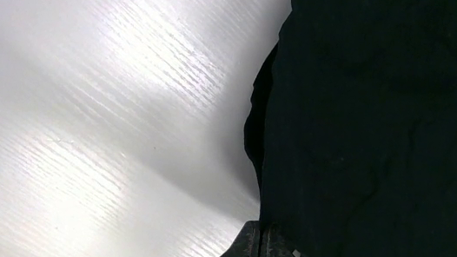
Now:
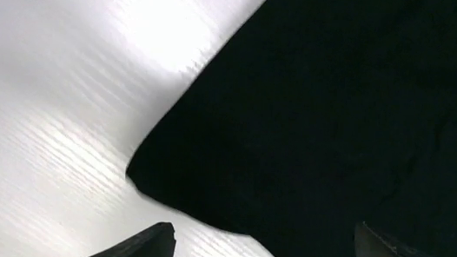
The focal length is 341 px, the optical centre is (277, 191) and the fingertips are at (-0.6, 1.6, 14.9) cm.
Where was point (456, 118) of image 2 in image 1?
[428, 120]
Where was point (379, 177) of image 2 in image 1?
[358, 178]
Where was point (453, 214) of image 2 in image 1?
[431, 211]
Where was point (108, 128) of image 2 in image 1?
[100, 139]
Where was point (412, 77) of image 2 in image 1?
[385, 84]
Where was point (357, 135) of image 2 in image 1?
[336, 139]
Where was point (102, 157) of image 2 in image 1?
[95, 164]
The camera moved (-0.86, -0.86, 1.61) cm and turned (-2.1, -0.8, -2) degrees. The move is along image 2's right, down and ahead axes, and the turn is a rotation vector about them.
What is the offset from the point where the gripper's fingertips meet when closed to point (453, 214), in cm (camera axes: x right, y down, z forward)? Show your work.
Match in image 1: (431, 211)
Lens distortion: small, but the shift is too small to rely on once the turn is undone
Depth ≈ 29.8 cm
Right of the camera ≈ 15.6 cm
Down from the camera ≈ 2.0 cm
From the fingertips = (right, down, depth) - fingertips = (15.6, 2.0, 29.8) - (-0.6, 1.6, 14.9) = (16.2, 0.4, 14.9) cm
If I closed now, would that point be between the fingertips? no
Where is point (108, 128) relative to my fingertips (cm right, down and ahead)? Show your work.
Match in image 1: (100, 139)
Lens distortion: small
Without the rotation = (100, 139) rotated by (2.1, 0.8, 2) degrees = (107, 120)
Disparity in y = 120 - 128 = -8 px, too small to triangulate
Depth ≈ 20.9 cm
Right of the camera = (x - centre x) · depth / focal length = (108 - 277) · 20.9 / 341 = -10.4 cm
Down from the camera = (y - centre y) · depth / focal length = (128 - 191) · 20.9 / 341 = -3.9 cm
From the fingertips = (right, down, depth) - fingertips = (-10.4, -3.9, 20.9) - (-0.6, 1.6, 14.9) = (-9.8, -5.5, 6.0) cm
If I closed now, would that point be between the fingertips? no
